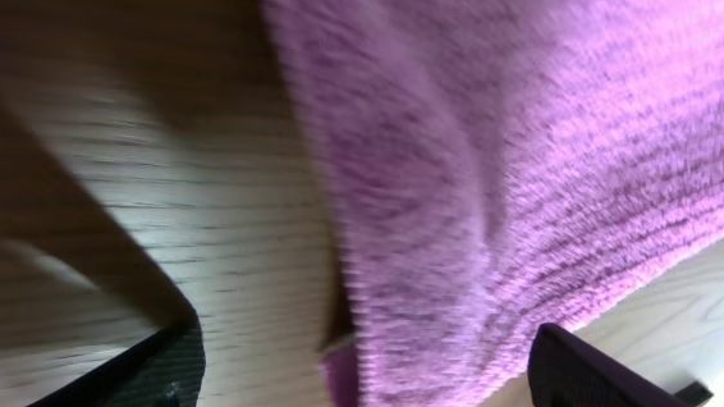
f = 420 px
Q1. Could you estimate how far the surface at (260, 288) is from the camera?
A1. Somewhere near 9.9 cm.

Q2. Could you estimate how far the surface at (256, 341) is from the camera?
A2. Somewhere near 10.8 cm.

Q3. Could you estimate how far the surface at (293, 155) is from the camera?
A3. Somewhere near 8.4 cm.

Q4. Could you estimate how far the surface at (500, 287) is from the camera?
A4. Somewhere near 13.6 cm.

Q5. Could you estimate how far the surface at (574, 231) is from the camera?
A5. Somewhere near 14.3 cm.

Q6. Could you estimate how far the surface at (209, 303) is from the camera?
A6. Somewhere near 9.4 cm.

